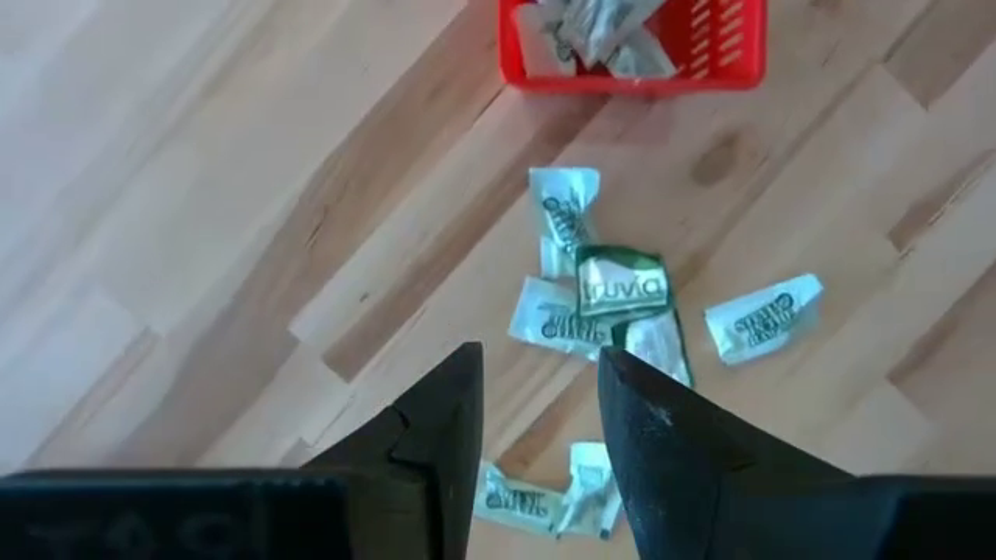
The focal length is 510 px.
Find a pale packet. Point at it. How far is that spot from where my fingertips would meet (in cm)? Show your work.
Where the fingertips would meet: at (548, 373), depth ≈ 11.0 cm
Pale packet: at (548, 325), depth ≈ 27.1 cm
Forward = object depth - fingertip depth = 27.1 - 11.0 = 16.1 cm
Right of the fingertips ≈ 1.5 cm
Down from the fingertips ≈ 0.3 cm
Distance = √(forward² + right² + down²) = √(16.1² + 1.5² + 0.3²) = 16.2 cm
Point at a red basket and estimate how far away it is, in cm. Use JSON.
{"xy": [707, 30], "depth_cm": 25.0}
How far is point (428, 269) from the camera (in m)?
0.27
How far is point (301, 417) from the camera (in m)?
0.27
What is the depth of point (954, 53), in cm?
27.7
